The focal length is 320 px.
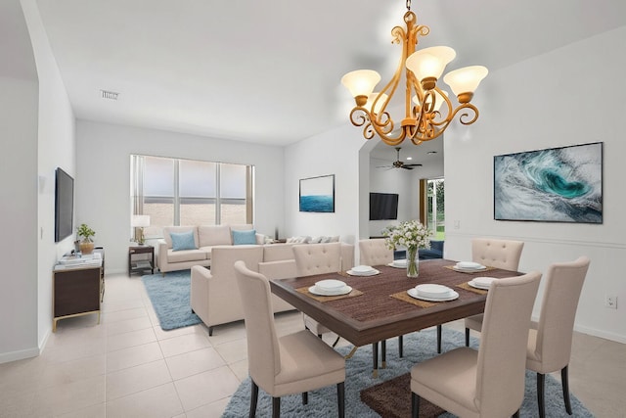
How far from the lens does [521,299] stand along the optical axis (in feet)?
4.45

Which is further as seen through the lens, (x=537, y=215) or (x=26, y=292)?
(x=537, y=215)

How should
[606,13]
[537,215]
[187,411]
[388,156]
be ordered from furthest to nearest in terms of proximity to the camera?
[388,156]
[537,215]
[606,13]
[187,411]

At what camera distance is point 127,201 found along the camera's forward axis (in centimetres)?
620

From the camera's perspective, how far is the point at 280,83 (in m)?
4.11

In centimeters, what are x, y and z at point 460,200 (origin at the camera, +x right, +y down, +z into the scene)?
(194, -12, 417)

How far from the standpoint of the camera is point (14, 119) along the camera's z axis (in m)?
2.60

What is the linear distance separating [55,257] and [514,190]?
5155 millimetres

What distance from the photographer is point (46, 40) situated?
9.86 feet

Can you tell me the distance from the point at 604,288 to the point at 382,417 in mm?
2642

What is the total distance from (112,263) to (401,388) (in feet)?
19.2

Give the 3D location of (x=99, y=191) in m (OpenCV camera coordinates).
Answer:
(-4.00, -0.33, 5.93)

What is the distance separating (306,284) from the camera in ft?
7.12

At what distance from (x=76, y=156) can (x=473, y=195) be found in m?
6.58

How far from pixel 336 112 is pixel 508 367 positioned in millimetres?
4537

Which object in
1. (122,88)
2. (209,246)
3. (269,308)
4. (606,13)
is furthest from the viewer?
(209,246)

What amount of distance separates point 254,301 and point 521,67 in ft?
12.6

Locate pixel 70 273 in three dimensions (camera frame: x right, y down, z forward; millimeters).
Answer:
(-2518, 672, 3297)

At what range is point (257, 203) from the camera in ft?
25.5

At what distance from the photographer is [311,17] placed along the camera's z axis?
270 cm

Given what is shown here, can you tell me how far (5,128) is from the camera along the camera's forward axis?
8.45 ft

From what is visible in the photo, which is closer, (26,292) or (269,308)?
(269,308)
